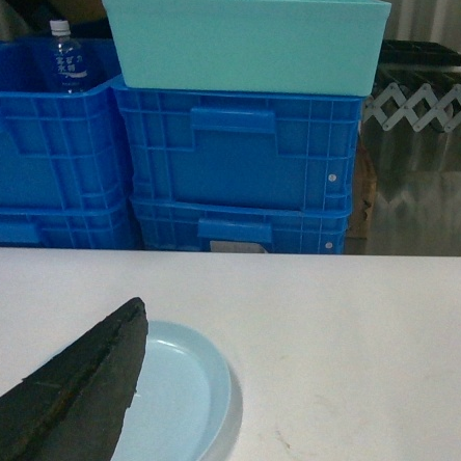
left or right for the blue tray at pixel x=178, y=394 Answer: I'd say left.
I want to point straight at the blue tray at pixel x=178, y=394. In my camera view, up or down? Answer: Down in the wrist-cam view.
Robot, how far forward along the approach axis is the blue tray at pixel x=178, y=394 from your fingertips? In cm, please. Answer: Estimated 16.8 centimetres.
